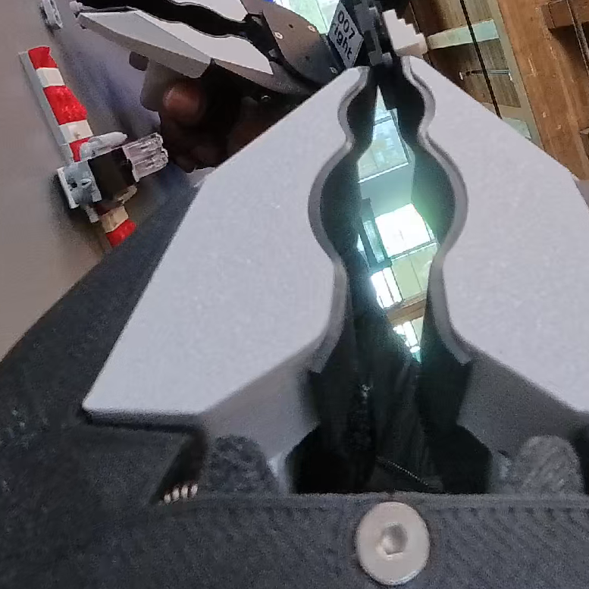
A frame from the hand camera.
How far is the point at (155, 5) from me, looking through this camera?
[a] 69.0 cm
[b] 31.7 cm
[b] 31.7 cm
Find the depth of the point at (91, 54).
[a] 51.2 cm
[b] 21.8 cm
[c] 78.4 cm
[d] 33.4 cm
[d] 33.4 cm
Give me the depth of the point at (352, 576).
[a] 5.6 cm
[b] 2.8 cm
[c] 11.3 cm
[a] 5.6 cm
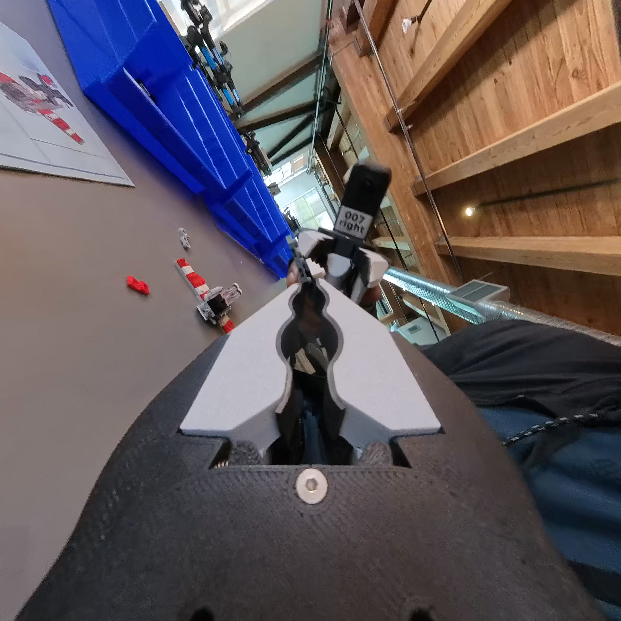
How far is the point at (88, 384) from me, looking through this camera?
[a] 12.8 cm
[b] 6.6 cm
[a] 12.8 cm
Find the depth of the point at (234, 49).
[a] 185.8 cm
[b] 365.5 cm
[b] 365.5 cm
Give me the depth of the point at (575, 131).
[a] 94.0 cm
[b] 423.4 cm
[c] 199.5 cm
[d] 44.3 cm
[c] 199.5 cm
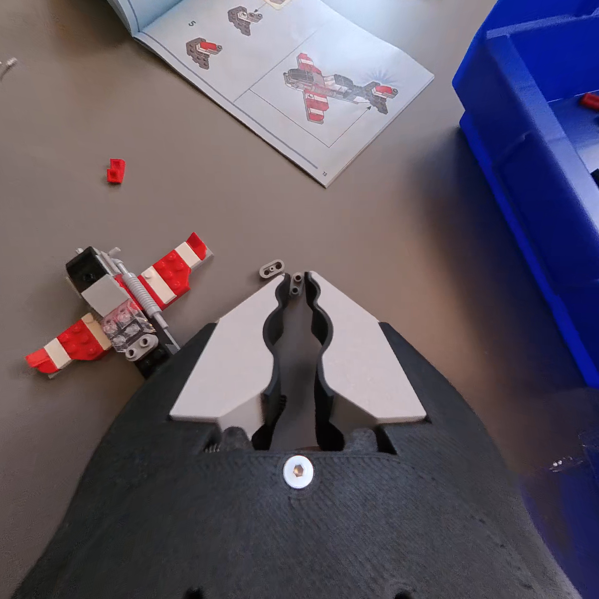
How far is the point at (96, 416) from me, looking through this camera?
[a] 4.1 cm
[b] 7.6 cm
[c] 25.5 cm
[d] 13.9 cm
[d] 13.9 cm
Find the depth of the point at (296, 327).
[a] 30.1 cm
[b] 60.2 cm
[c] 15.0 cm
[c] 15.0 cm
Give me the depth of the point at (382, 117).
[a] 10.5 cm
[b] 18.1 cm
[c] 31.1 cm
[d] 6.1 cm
[b] 18.1 cm
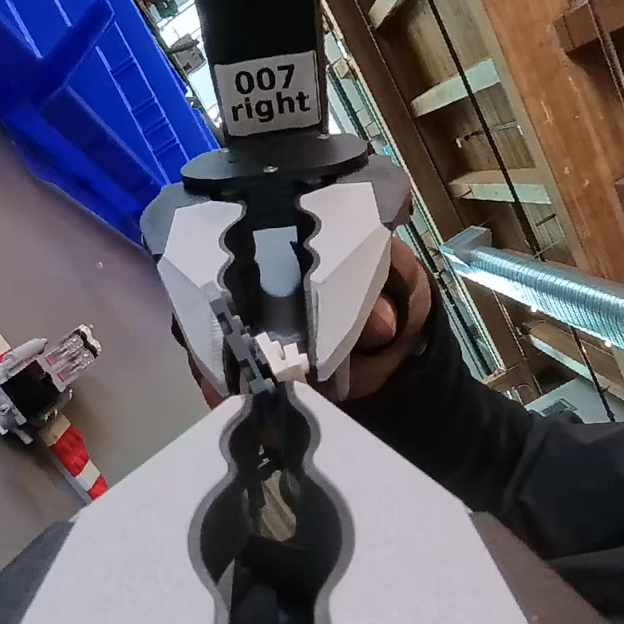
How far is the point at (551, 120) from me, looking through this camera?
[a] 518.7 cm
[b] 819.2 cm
[a] 518.7 cm
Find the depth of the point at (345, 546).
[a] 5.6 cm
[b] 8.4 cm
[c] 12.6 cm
[b] 8.4 cm
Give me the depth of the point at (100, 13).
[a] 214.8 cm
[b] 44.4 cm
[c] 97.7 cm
[b] 44.4 cm
